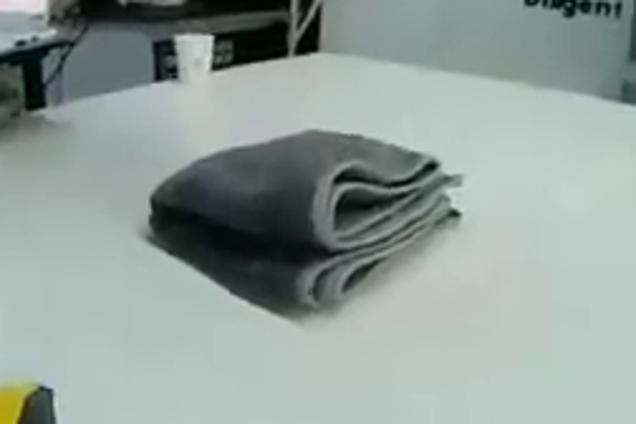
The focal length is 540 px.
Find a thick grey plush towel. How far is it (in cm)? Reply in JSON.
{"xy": [291, 220], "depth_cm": 31.6}
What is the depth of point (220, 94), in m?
0.849
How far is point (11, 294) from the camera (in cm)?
30.1
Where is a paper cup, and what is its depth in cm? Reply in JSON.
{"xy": [195, 46], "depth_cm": 89.7}
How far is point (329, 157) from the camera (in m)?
0.350
